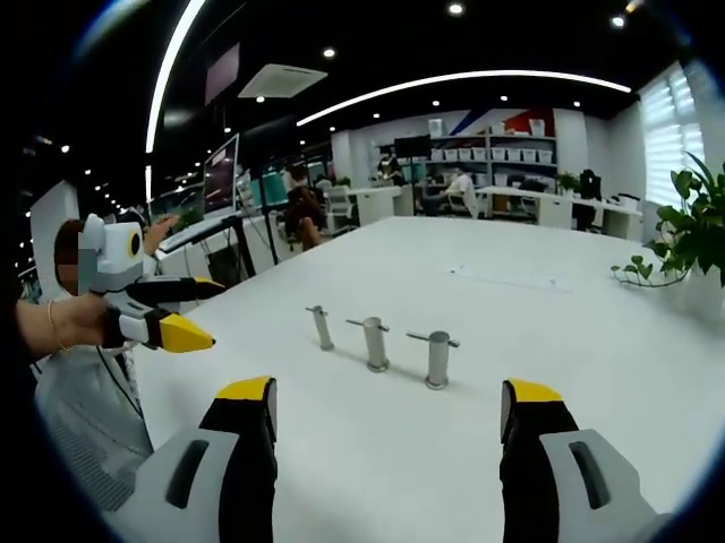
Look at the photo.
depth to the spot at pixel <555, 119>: 306.6 centimeters
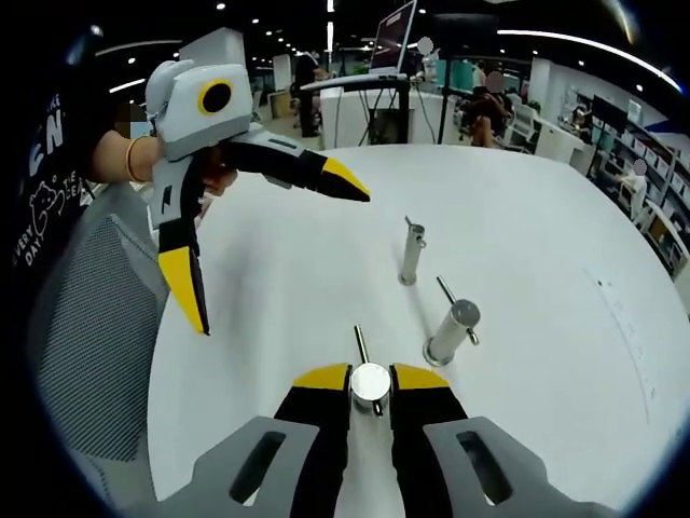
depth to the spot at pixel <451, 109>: 153.3 centimeters
